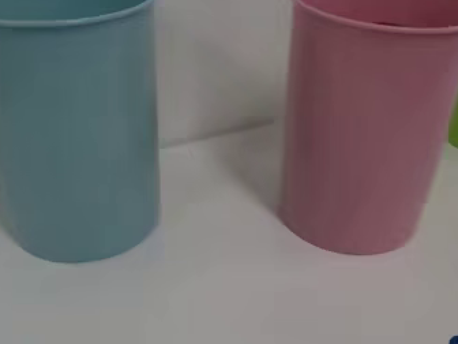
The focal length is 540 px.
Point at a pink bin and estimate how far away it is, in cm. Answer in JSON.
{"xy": [376, 115], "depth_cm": 42.5}
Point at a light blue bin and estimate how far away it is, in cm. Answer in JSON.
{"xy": [62, 123], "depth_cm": 40.9}
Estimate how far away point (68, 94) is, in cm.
39.7
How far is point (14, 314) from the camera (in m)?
0.44
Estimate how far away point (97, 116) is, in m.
0.42
